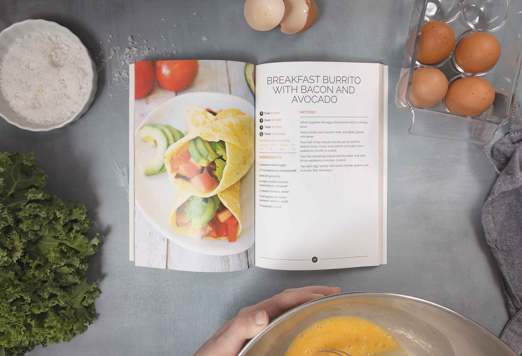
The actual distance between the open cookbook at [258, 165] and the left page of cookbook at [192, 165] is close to 73 mm.
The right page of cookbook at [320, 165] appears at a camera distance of 389 mm.
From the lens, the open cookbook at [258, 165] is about 392 mm away.
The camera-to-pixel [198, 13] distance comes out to 395 mm.
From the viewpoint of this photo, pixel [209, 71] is 382 mm away.
